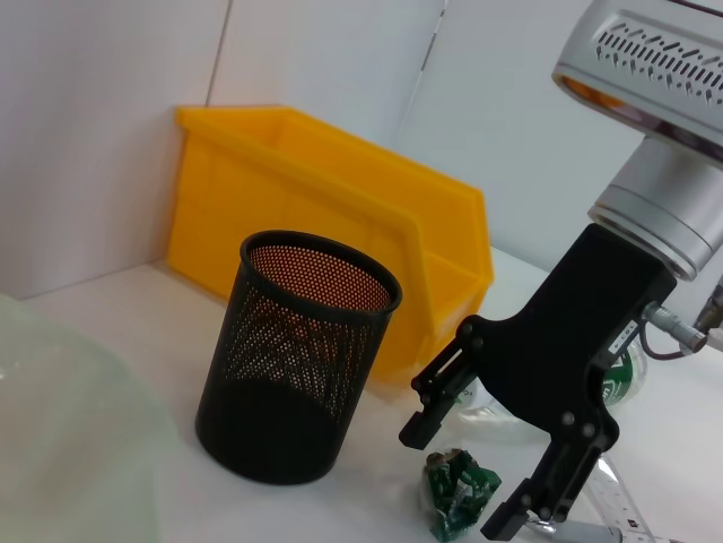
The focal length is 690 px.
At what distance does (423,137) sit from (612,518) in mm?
549

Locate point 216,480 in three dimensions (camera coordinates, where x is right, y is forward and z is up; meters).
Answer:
(-0.066, 0.333, -0.099)

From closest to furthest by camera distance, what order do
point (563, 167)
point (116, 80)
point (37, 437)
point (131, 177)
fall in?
point (37, 437)
point (116, 80)
point (131, 177)
point (563, 167)

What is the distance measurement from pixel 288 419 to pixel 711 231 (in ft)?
0.674

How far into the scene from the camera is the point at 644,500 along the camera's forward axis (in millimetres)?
436

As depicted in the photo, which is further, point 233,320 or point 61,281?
point 61,281

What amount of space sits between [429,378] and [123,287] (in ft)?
0.751

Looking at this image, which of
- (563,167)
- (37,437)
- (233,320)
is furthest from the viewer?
(563,167)

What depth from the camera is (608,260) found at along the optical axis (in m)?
0.301

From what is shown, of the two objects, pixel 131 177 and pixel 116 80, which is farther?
pixel 131 177

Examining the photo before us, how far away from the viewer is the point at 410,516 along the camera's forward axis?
35.3 centimetres

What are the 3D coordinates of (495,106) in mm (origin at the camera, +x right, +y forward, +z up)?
(165, 804, 195)

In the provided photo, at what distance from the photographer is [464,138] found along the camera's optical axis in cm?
82.8

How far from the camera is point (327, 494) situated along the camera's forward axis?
0.348 metres

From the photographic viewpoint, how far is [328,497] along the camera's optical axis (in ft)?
1.137

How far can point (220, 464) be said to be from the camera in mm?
343

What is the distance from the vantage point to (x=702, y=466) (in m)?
0.499

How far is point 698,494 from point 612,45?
0.327m

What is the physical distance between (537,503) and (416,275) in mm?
153

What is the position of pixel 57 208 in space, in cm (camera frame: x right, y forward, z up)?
(-17.4, 40.7, 3.8)

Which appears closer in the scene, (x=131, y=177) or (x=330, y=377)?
(x=330, y=377)

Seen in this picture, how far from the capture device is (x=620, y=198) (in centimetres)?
30.8

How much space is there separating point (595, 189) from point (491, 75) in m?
0.176
